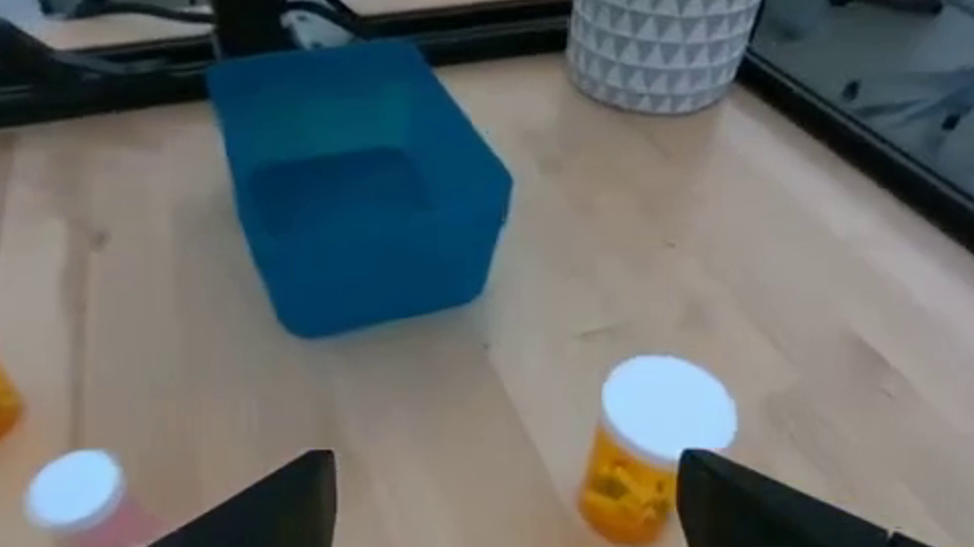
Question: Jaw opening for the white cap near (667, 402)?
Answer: 43 millimeters

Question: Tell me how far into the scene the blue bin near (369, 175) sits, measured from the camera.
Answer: 421 millimeters

